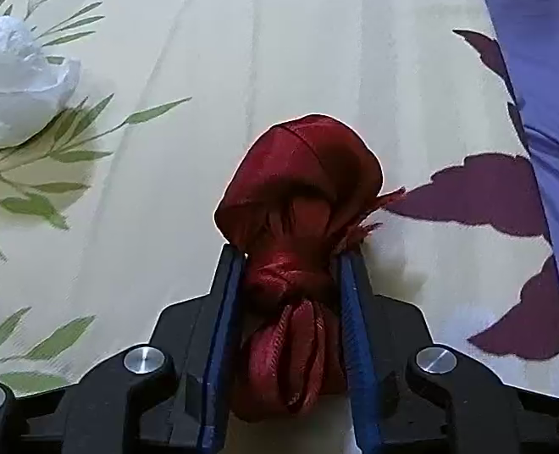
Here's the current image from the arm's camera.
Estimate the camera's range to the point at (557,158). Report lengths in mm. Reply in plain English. Roughly 886mm from the viewpoint.
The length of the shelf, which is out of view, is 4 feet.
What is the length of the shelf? The shelf is 4 feet long.
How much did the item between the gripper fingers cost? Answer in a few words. Can't tell from the photo.
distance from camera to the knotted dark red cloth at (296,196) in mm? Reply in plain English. That's 117mm.
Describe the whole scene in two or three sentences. Two dark gripper fingers are on either side of a knotted, shiny dark red cloth lying on a pale surface printed with leaves. A crumpled white item sits at the upper left, and purple material runs along the right edge.
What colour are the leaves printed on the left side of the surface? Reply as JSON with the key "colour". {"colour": "green"}
